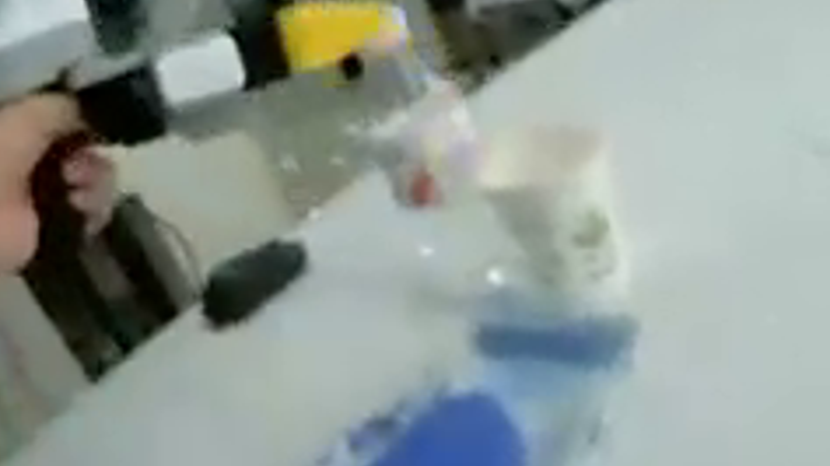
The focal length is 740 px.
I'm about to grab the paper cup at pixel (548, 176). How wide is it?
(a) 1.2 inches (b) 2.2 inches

b

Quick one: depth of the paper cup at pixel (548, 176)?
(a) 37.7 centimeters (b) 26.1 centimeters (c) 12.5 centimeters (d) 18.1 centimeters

a

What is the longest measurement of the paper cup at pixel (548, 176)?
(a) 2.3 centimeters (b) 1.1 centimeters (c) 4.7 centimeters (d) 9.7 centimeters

d

